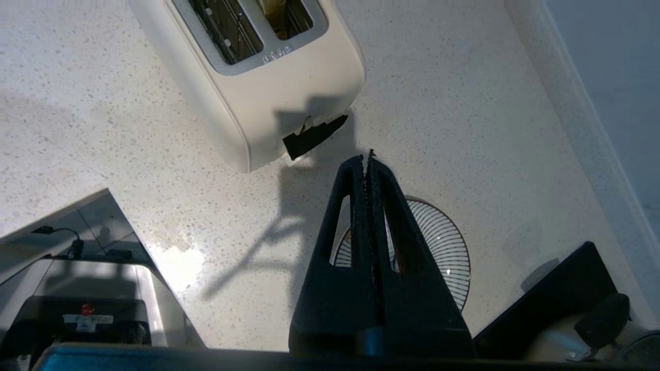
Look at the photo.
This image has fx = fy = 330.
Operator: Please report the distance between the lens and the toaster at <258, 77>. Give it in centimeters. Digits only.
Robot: 23.1
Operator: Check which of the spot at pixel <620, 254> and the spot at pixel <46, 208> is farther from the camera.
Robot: spot at pixel <620, 254>
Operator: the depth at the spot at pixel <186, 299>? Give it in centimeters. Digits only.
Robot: 35.6
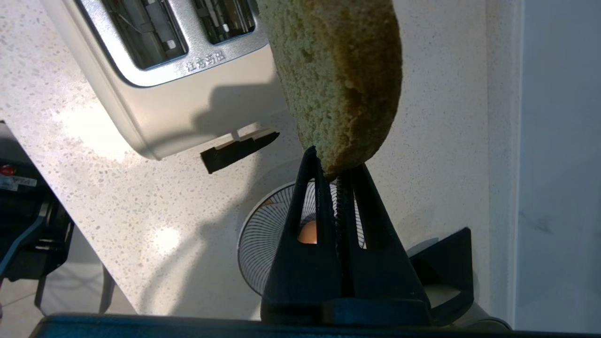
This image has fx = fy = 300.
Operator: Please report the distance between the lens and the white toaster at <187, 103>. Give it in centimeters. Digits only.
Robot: 17.9
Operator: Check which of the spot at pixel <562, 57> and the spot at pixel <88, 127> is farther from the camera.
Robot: spot at pixel <562, 57>
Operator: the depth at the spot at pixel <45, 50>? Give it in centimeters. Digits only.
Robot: 27.2
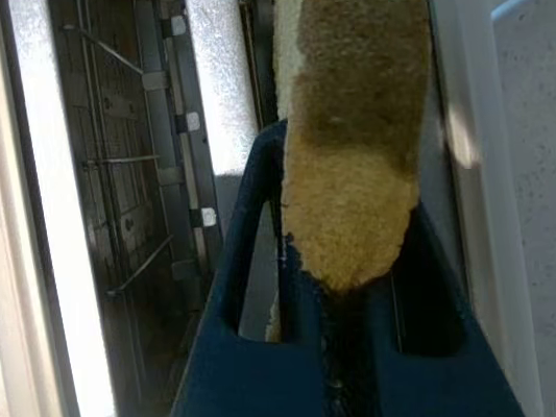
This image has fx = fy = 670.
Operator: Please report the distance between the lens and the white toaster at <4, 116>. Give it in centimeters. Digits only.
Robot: 14.6
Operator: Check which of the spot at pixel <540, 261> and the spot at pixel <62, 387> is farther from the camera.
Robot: spot at pixel <540, 261>
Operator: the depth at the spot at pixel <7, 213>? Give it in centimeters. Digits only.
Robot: 14.8
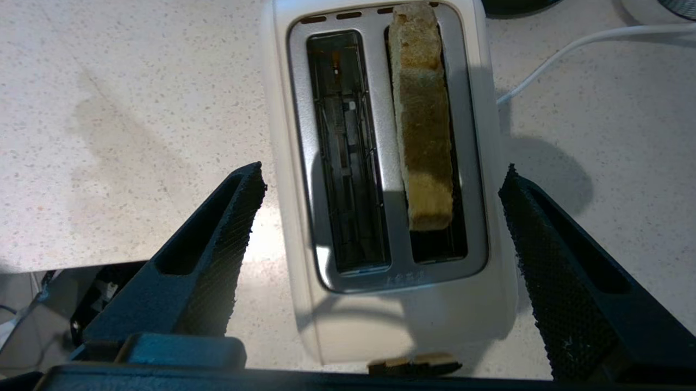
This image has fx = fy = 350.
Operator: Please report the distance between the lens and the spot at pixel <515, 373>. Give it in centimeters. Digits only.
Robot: 35.6
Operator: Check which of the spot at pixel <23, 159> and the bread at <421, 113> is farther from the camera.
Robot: spot at pixel <23, 159>
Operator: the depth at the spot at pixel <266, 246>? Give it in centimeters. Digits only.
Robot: 34.7
